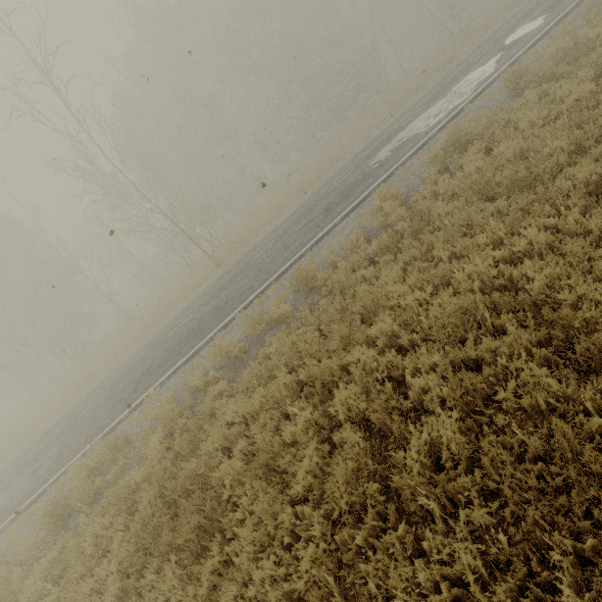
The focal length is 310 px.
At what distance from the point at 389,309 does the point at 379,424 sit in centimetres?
243

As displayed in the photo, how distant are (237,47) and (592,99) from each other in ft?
89.5

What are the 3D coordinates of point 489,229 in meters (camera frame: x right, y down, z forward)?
(3.42, -1.29, 5.72)

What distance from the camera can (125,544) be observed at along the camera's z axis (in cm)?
537

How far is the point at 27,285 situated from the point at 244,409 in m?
30.0

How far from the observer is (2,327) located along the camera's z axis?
77.9ft

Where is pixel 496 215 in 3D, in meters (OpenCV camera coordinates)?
(3.46, -1.52, 5.58)

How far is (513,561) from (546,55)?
41.3 feet

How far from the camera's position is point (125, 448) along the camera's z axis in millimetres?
8430

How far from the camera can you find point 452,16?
75.5 feet

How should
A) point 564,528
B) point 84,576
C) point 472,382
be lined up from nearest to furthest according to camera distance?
point 564,528
point 472,382
point 84,576

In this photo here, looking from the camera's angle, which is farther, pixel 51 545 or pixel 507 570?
pixel 51 545

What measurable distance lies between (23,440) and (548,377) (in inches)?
1020

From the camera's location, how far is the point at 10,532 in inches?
374

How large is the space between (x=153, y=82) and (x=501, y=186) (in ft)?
107

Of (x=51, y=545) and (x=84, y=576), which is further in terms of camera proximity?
(x=51, y=545)

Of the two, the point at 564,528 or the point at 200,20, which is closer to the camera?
the point at 564,528

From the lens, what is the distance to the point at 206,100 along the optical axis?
2574 centimetres

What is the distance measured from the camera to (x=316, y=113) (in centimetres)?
2960

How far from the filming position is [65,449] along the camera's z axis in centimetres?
1158

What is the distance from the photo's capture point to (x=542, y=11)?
14525 mm

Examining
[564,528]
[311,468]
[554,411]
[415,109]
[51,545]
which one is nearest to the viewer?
[564,528]
